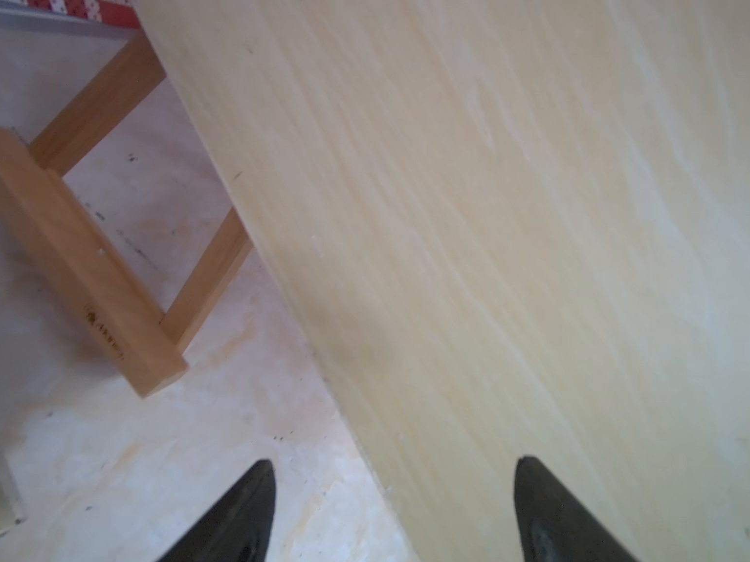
From this vantage point, how far off is the wooden strip at (130, 76)? Reply in plain English.
Estimated at 0.199m.
If I want the fingers aimed exactly at the wooden strip at (130, 76), how do I shift them without going forward? Reply in plain English.
Correction is 0.160m left and 0.106m up.
